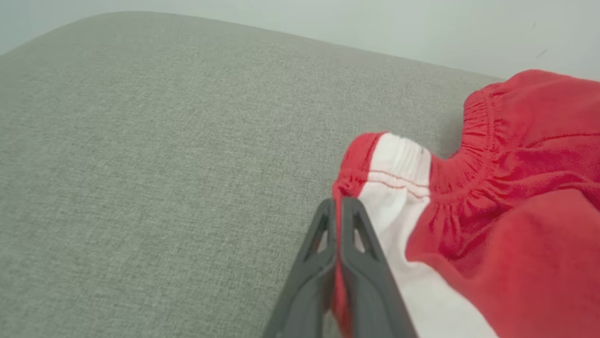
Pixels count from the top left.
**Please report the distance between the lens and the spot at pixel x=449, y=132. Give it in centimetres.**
about 25.4 centimetres

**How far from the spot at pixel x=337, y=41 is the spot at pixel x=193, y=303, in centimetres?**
about 51.0 centimetres

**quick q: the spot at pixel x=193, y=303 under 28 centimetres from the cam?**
yes

